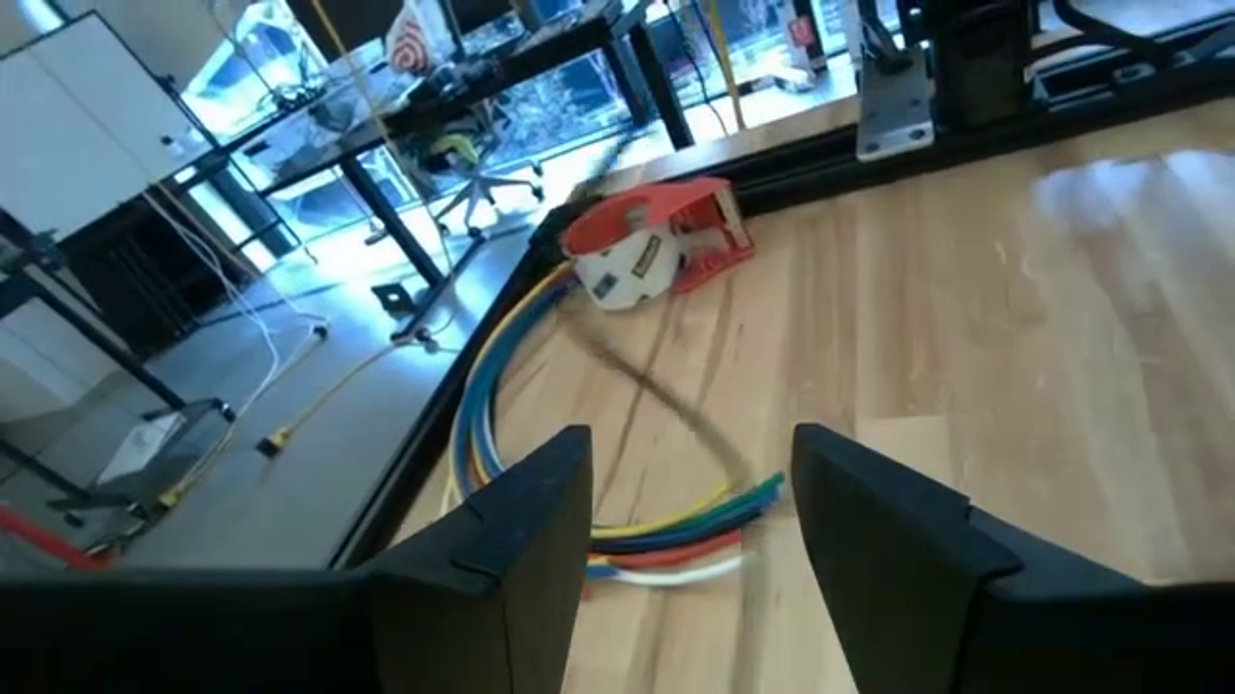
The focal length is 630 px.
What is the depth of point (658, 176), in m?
0.629
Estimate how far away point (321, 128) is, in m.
2.417
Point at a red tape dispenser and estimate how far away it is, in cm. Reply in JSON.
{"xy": [658, 238], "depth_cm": 43.4}
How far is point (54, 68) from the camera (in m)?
3.198
